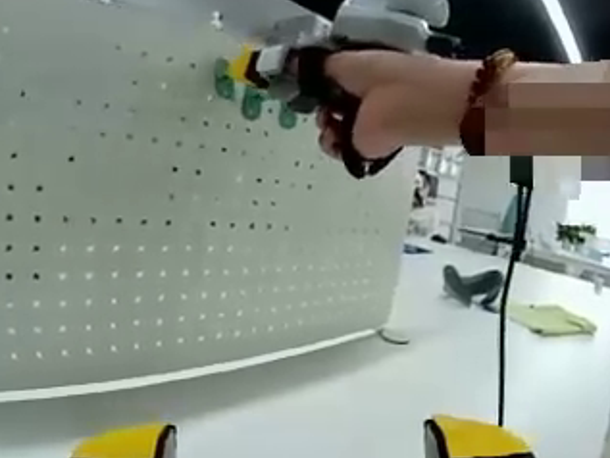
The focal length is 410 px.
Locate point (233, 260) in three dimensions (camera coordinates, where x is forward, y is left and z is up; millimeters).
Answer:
(443, 78, -35)

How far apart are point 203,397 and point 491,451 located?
0.372 m

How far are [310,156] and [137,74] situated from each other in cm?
23.2

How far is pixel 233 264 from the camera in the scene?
0.444m

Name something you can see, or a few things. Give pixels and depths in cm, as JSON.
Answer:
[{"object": "white table", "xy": [283, 416], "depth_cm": 38.9}, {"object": "white perforated mounting plate", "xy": [112, 208], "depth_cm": 33.7}]

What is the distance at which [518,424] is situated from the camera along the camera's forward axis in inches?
16.08

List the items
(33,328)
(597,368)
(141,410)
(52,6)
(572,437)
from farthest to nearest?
(597,368) > (572,437) > (141,410) > (33,328) > (52,6)

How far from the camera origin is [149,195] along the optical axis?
35.9cm

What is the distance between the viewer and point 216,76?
0.378m

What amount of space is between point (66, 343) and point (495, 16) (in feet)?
14.227

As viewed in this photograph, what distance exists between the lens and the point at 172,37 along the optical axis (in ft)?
1.104

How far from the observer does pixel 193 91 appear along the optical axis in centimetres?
36.6

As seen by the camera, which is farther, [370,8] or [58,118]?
[58,118]

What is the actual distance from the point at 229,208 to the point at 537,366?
57.0 centimetres

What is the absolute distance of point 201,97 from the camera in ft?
1.222

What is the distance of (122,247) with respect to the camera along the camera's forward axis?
351 mm

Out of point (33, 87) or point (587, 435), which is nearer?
point (33, 87)

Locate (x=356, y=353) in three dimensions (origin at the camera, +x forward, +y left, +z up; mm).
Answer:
(583, -78, -184)
